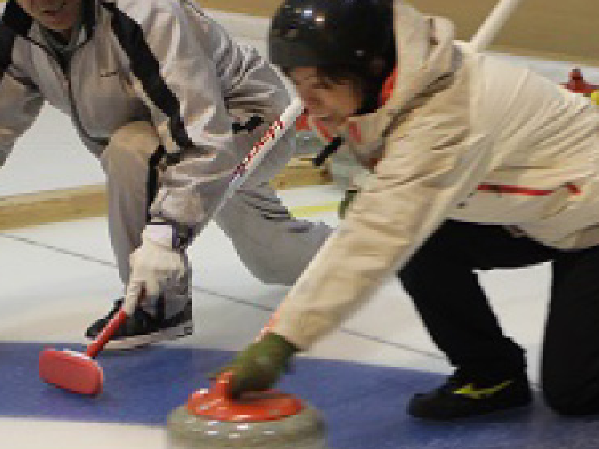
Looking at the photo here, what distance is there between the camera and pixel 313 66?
427cm

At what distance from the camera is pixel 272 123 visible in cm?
554

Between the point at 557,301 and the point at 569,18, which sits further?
the point at 569,18

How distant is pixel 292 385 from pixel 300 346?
2.73 feet

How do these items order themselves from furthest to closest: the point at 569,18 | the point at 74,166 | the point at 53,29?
the point at 569,18
the point at 74,166
the point at 53,29

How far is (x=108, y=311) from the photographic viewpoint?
5.75 meters

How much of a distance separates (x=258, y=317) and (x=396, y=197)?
1443mm

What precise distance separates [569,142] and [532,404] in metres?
0.63

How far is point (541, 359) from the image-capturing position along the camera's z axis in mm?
4851

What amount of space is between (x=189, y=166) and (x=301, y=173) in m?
2.47

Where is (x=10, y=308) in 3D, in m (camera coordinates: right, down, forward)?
(-0.72, 0.21, 5.81)

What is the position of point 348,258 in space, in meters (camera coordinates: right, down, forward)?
(0.09, 0.06, 4.29)

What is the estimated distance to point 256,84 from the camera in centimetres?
554

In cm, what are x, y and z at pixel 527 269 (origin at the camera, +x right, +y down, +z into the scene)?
(62, 12, 625)

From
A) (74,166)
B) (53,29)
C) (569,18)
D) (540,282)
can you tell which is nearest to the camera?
(53,29)

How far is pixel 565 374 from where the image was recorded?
4740mm

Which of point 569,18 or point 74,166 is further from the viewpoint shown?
point 569,18

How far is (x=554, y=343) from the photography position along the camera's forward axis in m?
4.74

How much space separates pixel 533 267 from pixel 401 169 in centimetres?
202

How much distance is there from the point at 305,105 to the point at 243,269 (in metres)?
1.76

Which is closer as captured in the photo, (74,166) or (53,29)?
(53,29)

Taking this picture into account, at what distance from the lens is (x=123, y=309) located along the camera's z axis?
16.5ft

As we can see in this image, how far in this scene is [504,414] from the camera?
4.88 m
